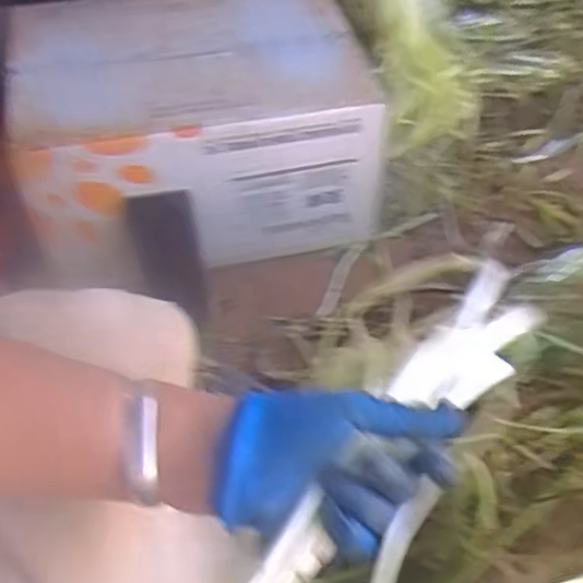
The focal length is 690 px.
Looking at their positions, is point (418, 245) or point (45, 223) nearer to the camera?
point (45, 223)

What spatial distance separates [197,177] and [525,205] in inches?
20.37

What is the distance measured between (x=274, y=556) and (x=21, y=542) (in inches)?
5.15

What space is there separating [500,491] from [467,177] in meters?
0.611

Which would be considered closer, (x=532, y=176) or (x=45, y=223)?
(x=45, y=223)

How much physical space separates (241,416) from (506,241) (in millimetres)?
767

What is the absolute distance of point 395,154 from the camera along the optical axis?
106.4 cm

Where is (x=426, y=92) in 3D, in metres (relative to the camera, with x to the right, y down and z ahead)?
(0.218, -0.322, 1.107)

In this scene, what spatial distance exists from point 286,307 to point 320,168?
0.606ft

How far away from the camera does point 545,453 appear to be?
0.589 meters

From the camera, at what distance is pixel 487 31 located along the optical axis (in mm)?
1254

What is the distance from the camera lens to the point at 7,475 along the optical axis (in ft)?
1.064

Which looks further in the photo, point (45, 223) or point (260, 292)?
point (260, 292)

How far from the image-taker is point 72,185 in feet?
2.594

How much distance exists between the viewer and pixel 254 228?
90.9 cm

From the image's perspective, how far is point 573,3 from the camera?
1.350m

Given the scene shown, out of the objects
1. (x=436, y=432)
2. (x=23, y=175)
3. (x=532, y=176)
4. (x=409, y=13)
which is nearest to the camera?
(x=436, y=432)

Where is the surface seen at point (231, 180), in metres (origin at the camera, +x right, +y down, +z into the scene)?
(-0.072, -0.134, 0.837)

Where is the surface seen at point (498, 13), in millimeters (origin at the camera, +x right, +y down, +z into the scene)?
(392, -527, 1294)

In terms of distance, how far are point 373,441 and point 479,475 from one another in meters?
0.307

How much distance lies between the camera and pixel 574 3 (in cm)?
135.0

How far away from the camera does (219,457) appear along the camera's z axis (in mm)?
311

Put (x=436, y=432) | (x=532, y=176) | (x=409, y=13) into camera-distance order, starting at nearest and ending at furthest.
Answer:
(x=436, y=432)
(x=532, y=176)
(x=409, y=13)
